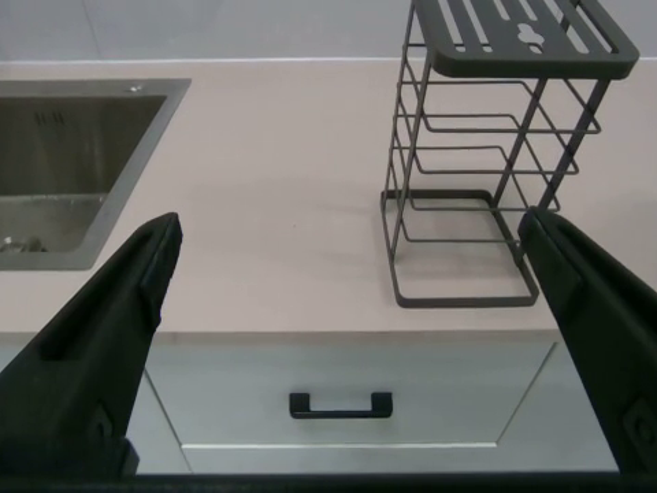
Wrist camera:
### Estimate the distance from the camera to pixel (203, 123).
61.2 cm.

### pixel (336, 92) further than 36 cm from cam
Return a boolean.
True

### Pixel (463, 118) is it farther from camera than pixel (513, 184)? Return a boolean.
True

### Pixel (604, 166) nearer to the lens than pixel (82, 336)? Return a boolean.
False

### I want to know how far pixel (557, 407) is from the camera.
45.5 cm.

